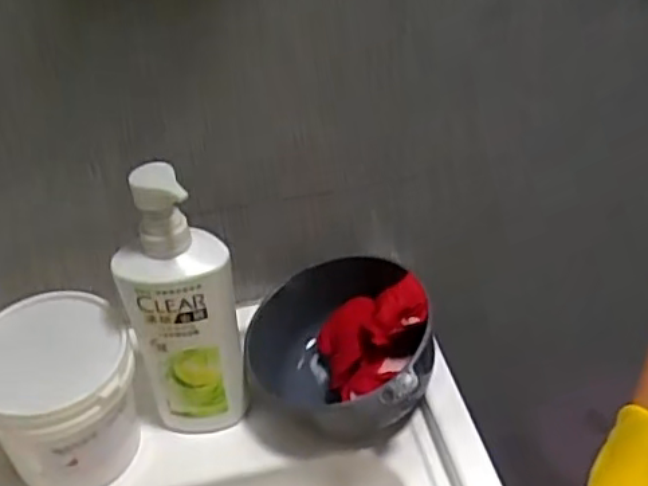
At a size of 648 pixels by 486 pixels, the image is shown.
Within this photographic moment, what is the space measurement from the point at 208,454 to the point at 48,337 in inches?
6.58

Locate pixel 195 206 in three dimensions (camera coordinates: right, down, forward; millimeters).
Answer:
(-110, -31, 653)

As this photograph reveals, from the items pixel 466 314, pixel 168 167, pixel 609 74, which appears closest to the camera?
pixel 168 167

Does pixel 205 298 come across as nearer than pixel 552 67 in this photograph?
Yes

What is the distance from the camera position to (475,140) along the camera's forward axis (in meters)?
0.681

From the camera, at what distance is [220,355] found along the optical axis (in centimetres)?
61.0

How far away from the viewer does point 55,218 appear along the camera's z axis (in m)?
0.646

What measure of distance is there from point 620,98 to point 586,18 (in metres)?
0.090

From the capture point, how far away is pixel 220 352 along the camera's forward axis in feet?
1.996

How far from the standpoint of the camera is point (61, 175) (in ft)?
2.009

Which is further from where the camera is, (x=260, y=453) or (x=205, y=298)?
(x=260, y=453)

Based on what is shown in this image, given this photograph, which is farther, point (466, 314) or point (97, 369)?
point (466, 314)

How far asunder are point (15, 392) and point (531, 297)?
50.8 cm

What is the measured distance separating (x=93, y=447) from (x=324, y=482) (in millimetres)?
198

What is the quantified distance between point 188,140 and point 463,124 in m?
0.235

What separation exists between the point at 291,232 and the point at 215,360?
0.152 meters

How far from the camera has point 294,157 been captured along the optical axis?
0.656m

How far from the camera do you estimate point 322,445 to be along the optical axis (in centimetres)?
67.6

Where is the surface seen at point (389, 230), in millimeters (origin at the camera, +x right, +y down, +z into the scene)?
(61, -12, 730)

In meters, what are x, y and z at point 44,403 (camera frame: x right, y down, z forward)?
(-0.202, 0.116, 0.550)

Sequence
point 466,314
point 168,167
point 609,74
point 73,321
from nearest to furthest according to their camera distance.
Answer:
point 168,167 → point 73,321 → point 609,74 → point 466,314

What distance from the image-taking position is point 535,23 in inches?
24.75

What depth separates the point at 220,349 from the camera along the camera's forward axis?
0.607 meters
